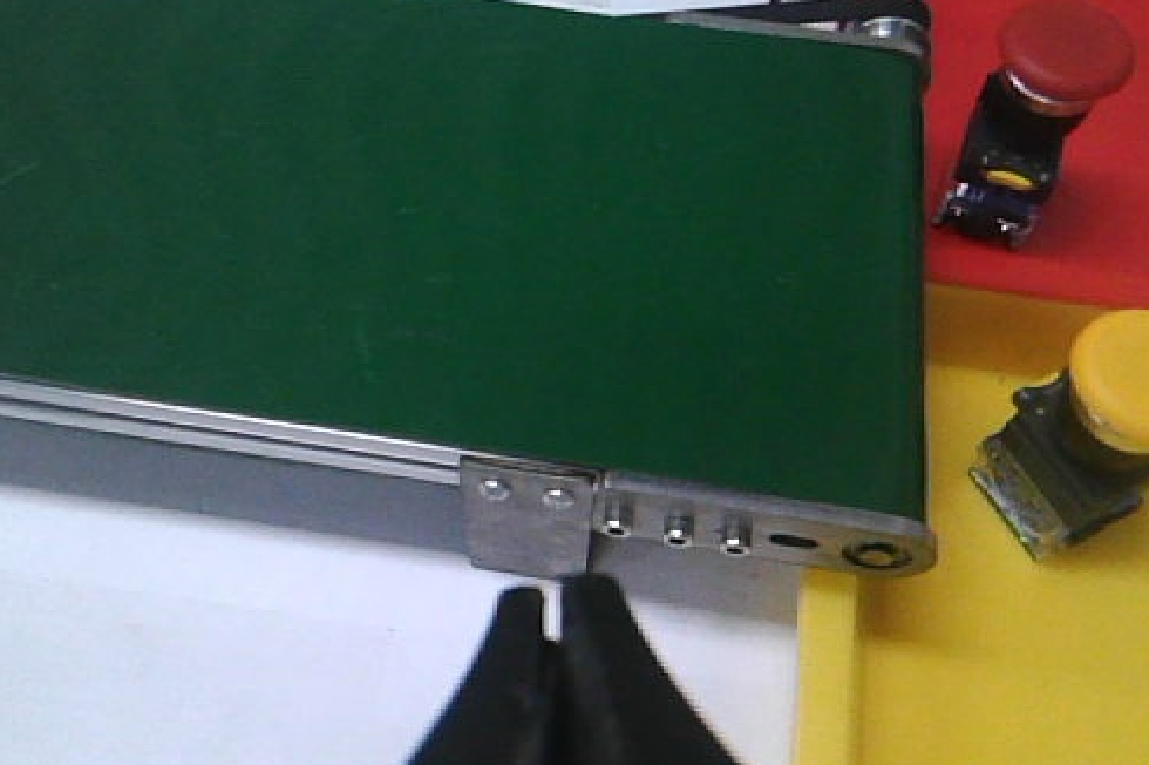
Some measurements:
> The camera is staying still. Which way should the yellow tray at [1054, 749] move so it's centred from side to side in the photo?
left
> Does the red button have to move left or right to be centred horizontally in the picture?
left
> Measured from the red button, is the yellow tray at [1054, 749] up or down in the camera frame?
down
